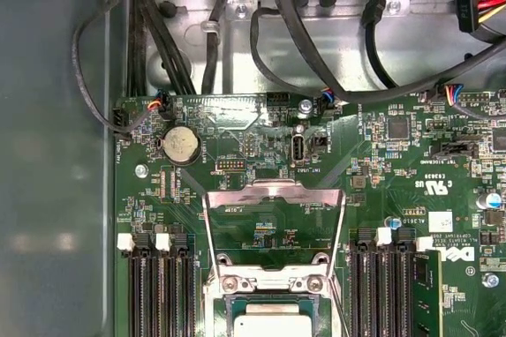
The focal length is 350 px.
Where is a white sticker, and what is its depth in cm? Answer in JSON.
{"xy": [440, 220], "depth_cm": 19.3}
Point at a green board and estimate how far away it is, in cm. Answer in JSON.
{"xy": [374, 156], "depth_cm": 19.6}
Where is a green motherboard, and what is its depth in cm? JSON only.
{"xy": [426, 266], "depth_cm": 17.2}
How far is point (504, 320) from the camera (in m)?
0.190
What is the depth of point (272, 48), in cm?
21.5
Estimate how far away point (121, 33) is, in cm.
21.2
